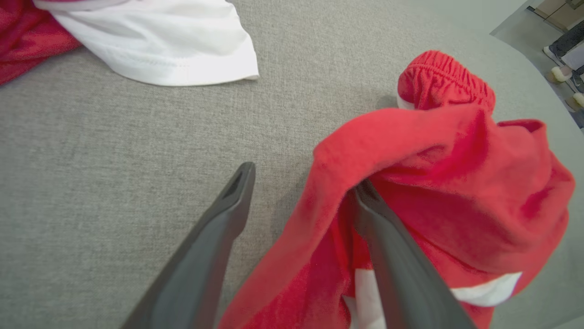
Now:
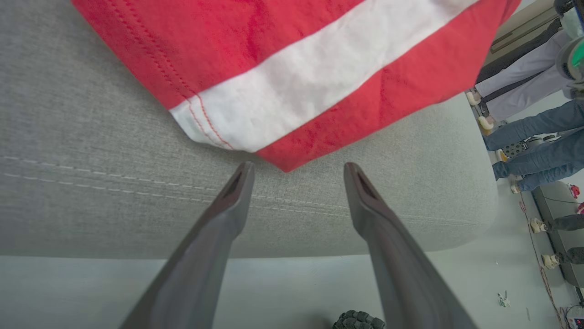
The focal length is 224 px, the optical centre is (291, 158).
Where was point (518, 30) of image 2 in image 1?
out of view
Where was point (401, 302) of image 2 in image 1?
on the gripper
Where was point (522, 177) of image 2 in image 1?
out of view
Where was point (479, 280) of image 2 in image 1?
out of view
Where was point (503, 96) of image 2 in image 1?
out of view
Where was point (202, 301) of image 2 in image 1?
on the gripper
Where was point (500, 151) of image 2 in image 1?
out of view
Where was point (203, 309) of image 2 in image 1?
on the gripper
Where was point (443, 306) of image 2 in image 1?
on the gripper
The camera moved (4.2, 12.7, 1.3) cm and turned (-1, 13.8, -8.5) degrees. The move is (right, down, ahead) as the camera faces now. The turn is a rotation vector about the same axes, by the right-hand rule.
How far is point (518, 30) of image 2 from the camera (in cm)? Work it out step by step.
Same point in image 1: out of view, so can't triangulate
Estimated depth ≈ 218.6 cm
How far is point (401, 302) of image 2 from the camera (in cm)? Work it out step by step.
Same point in image 1: it moves with the camera, so can't triangulate
Estimated depth ≈ 5.4 cm
